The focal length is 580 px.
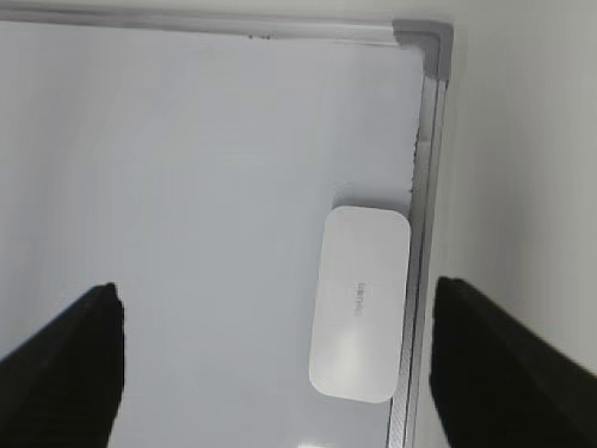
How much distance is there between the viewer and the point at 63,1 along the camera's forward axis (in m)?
0.492

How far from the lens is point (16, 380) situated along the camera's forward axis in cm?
8.3

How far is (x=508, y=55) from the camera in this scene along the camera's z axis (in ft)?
1.434

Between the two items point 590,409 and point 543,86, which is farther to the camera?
point 543,86

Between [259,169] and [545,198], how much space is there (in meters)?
0.207

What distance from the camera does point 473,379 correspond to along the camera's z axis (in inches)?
3.94

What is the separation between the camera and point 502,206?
16.74 inches

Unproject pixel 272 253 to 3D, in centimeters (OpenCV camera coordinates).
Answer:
(-1.9, 2.2, 43.8)

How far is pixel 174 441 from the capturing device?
430 mm

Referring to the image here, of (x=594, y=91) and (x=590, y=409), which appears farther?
(x=594, y=91)

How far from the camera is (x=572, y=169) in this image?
1.384 ft

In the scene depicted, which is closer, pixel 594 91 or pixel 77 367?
pixel 77 367

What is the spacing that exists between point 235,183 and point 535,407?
384 millimetres

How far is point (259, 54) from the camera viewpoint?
0.461 m

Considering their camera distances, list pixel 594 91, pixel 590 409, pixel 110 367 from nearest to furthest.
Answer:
pixel 590 409 → pixel 110 367 → pixel 594 91

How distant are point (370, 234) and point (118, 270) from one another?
0.196 metres

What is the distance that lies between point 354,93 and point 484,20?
11.1 centimetres

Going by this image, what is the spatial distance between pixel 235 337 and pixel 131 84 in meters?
0.223

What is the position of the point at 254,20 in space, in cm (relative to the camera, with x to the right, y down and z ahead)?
(-3.5, -16.2, 46.2)

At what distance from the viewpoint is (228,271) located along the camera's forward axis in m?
0.442

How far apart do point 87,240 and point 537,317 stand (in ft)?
1.110

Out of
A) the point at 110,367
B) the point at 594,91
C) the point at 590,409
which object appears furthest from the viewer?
the point at 594,91

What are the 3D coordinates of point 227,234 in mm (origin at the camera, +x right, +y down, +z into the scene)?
(-54, 8, 446)
